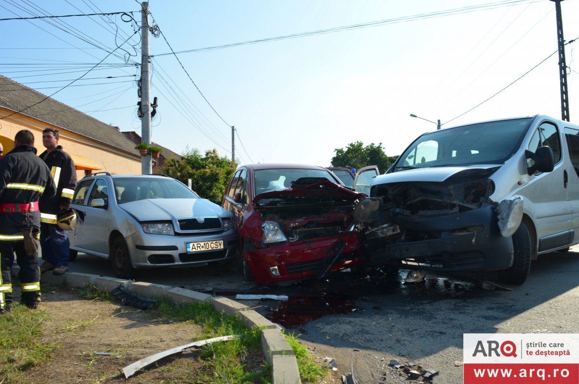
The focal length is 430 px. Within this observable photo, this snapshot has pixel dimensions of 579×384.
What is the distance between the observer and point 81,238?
7.31 m

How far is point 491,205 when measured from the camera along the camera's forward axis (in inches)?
175

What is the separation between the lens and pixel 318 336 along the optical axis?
12.1ft

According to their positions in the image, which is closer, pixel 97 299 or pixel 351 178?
pixel 97 299

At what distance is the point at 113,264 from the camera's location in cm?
633

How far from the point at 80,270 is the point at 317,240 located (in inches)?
169

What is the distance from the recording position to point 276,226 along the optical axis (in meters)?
5.23

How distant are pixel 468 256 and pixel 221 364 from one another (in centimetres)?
287

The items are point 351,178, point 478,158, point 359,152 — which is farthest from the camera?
point 359,152

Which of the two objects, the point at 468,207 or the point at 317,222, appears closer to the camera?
the point at 468,207

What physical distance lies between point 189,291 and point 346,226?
218 cm

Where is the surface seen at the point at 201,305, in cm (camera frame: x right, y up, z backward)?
(-86, -110, -415)

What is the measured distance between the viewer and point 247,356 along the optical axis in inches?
121

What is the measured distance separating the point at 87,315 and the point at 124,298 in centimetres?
54

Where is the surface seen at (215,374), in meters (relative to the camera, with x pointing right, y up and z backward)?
(-0.47, -1.14, -2.69)

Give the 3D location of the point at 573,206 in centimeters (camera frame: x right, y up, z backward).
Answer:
(401, -20, -603)

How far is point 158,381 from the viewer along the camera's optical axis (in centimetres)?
266

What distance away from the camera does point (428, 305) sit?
450cm

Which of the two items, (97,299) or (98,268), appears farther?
(98,268)

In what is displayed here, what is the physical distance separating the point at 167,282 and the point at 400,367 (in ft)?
12.7

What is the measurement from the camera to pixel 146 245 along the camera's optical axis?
577cm

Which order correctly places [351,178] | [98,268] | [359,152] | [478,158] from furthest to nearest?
[359,152] → [351,178] → [98,268] → [478,158]

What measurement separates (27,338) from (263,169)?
4089 mm
